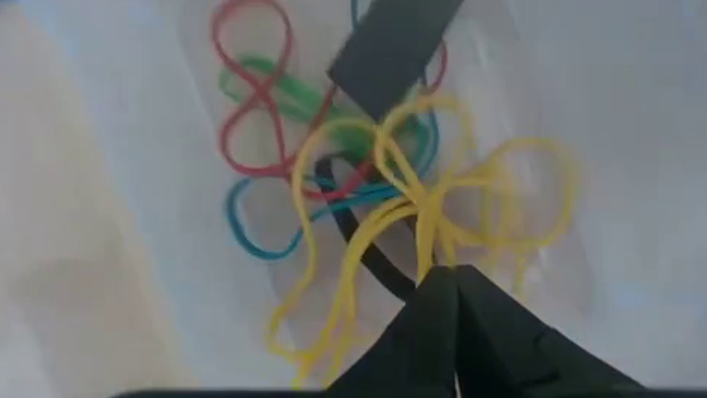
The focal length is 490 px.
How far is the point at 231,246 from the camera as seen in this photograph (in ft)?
0.598

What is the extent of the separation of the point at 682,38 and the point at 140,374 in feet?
0.763

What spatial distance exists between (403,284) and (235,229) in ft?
0.211

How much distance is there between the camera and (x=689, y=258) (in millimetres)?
167

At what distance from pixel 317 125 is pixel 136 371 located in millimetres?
117

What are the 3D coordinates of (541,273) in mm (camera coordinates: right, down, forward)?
(69, 27, 172)

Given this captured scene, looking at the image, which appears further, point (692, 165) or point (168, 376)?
point (168, 376)

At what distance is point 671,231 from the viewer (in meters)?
0.167

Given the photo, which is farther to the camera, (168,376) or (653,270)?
(168,376)

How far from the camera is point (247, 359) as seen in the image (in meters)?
0.185

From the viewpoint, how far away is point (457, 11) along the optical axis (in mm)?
168

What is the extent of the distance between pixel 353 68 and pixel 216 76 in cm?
4.9

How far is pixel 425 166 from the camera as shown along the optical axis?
0.171 m

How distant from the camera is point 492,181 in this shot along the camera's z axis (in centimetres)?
17.1

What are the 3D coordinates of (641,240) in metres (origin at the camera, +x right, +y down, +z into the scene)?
(0.104, 0.015, 0.168)

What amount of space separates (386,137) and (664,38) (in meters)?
0.103

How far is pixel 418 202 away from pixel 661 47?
10.0cm

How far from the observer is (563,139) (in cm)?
16.8

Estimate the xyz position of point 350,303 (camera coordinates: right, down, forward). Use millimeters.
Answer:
(-1, 39, 180)

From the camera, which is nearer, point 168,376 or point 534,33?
point 534,33

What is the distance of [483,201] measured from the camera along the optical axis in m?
0.172
